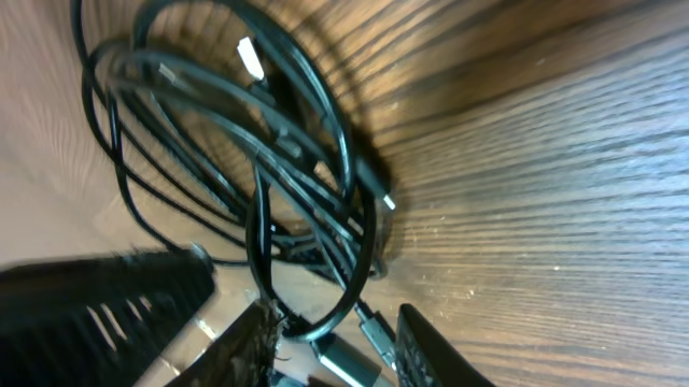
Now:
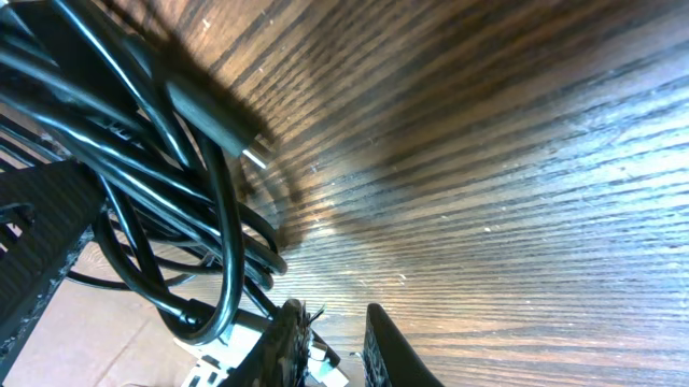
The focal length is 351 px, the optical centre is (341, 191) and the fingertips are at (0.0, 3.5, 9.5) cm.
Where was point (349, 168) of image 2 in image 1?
[462, 210]
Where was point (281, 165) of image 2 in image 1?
[403, 198]
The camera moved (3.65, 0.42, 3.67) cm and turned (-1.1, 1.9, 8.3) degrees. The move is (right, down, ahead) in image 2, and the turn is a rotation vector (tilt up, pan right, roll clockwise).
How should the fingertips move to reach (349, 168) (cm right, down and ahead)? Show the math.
Same point in image 1: (462, 210)
Lens distortion: small
With the camera's turn undone = (462, 210) rotated by (1.1, -1.9, -8.3) degrees = (450, 186)
Shift in x = 450 - 349 = 101 px
Pixels from centre = 450 - 341 = 109 px
Depth = (focal length * move right - pixels from centre * move ahead) / shift = (351 * 3.65 - 109 * 3.67) / 101 = (1281.15 - 400.03) / 101 = 881.12 / 101 = 8.7 cm
Right of the camera = (x - centre x) * depth / focal length = (349 - 341) * 8.7 / 351 = 0.2 cm
Down from the camera = (y - centre y) * depth / focal length = (168 - 191) * 8.7 / 351 = -0.6 cm
Offset = (right, down, depth) - fingertips = (0.2, -0.6, 8.7) - (0.0, 3.5, 9.5) = (0.2, -4.1, -0.8) cm
Is that point where the fingertips would close? no
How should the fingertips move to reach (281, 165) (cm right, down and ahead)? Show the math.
Same point in image 1: (403, 198)
Lens distortion: small
With the camera's turn undone = (403, 198) rotated by (1.1, -1.9, -8.3) degrees = (391, 183)
Shift in x = 391 - 281 = 110 px
Pixels from centre = 391 - 341 = 50 px
Depth = (focal length * move right - pixels from centre * move ahead) / shift = (351 * 3.65 - 50 * 3.67) / 110 = (1281.15 - 183.5) / 110 = 1097.65 / 110 = 10.0 cm
Right of the camera = (x - centre x) * depth / focal length = (281 - 341) * 10.0 / 351 = -1.7 cm
Down from the camera = (y - centre y) * depth / focal length = (165 - 191) * 10.0 / 351 = -0.7 cm
Offset = (right, down, depth) - fingertips = (-1.7, -0.7, 10.0) - (0.0, 3.5, 9.5) = (-1.7, -4.2, 0.5) cm
Is that point where the fingertips would close? no
